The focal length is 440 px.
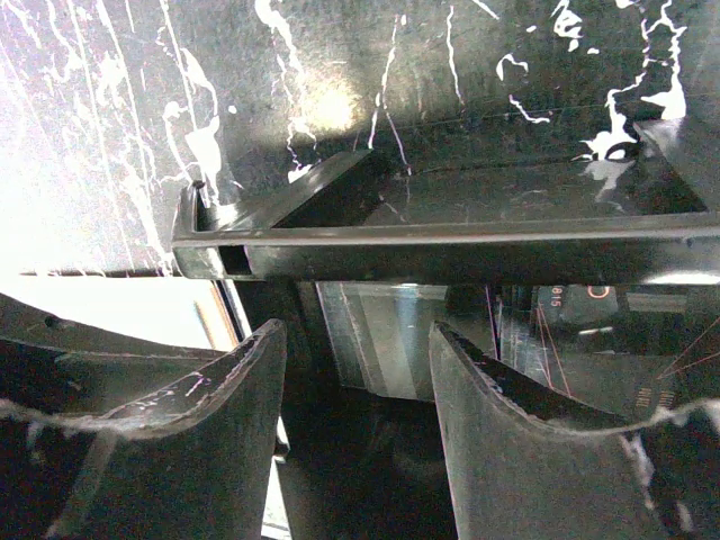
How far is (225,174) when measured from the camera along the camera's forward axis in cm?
17.8

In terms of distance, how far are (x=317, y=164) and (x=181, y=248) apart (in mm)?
68

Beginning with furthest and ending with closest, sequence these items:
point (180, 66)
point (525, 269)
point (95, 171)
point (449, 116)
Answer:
1. point (95, 171)
2. point (180, 66)
3. point (449, 116)
4. point (525, 269)

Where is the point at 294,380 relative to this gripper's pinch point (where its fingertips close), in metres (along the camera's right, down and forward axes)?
(-0.027, 0.025, 0.034)

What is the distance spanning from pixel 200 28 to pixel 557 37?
0.117 meters

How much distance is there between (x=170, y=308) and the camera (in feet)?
0.754

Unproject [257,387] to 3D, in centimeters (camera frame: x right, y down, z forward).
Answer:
(-2.6, 2.7, 10.5)

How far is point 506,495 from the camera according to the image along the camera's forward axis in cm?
7.0

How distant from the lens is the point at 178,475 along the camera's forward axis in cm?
6.1

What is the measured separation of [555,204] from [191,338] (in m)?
0.197

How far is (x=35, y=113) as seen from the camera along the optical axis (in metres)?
0.198

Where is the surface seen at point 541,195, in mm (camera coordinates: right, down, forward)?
(45, -20, 111)

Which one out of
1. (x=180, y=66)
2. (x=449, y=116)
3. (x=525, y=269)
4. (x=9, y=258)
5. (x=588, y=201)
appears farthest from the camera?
(x=9, y=258)

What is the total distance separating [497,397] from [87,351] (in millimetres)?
149

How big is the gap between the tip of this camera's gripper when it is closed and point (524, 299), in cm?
5.9

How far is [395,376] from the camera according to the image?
0.196m

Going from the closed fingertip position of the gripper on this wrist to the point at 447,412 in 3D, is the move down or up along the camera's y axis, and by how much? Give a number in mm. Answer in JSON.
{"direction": "down", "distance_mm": 17}

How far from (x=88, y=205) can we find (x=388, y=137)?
15.9 centimetres

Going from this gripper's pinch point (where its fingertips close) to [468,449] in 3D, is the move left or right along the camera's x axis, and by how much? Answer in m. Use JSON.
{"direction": "right", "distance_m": 0.024}

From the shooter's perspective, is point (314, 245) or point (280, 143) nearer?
point (314, 245)

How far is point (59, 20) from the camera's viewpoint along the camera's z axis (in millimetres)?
171

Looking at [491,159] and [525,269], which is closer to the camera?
[525,269]

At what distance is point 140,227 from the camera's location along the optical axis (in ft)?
0.690

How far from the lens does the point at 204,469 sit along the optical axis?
0.232ft

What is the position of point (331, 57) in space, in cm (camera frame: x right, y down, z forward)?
(-1.1, -7.0, 14.2)

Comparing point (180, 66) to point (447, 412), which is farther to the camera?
point (180, 66)

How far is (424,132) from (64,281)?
0.228 metres
